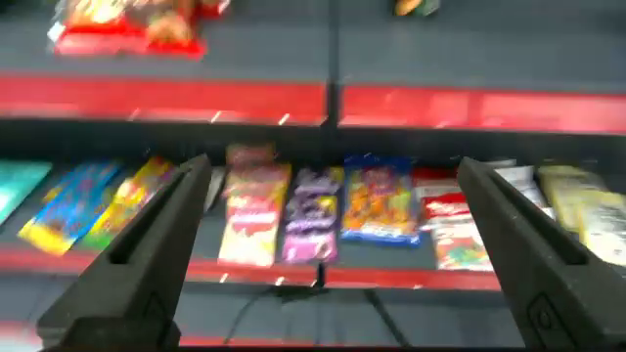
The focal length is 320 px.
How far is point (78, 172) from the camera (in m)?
0.79
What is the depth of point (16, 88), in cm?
37.0
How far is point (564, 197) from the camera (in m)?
0.73
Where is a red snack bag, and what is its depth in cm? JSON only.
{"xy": [110, 27], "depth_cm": 37.6}
